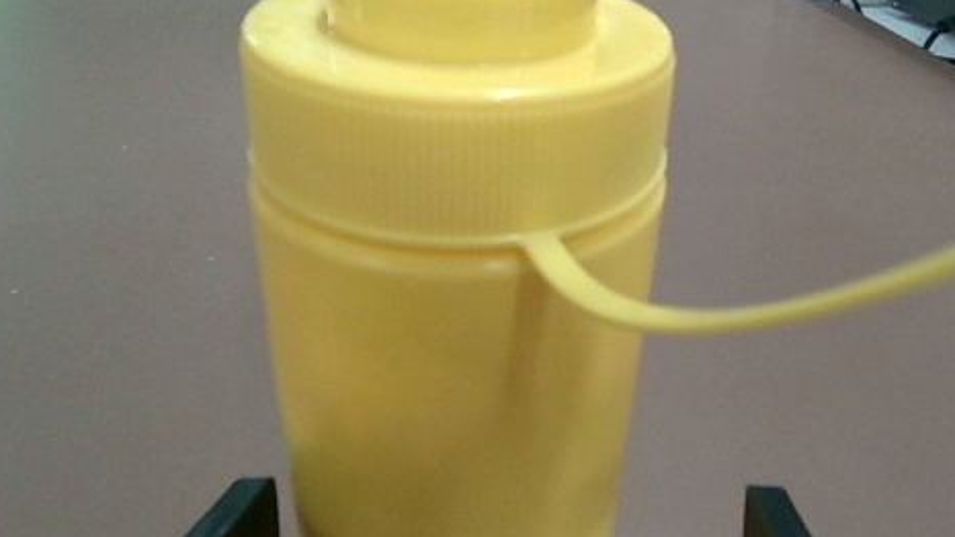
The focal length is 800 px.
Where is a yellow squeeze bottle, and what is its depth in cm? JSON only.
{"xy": [453, 103], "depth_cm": 9.0}
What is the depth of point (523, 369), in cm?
11.0
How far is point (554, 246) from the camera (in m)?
0.10
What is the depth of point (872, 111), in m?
0.56
